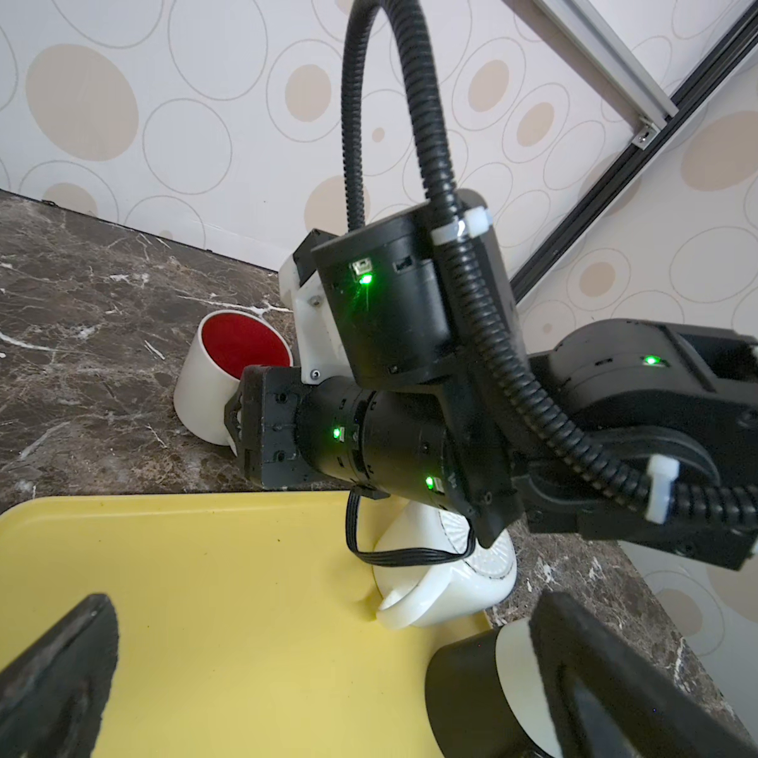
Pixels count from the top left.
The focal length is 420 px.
[request] Bucketing x into two bins where bin 0 is the left half, which does the white mug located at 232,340 fall in, column 0 or column 1?
[reply] column 0
[request] Sorting the image centre and the yellow tray located at 261,664 by x ascending, which comes first, the centre or the object?
[reply] the object
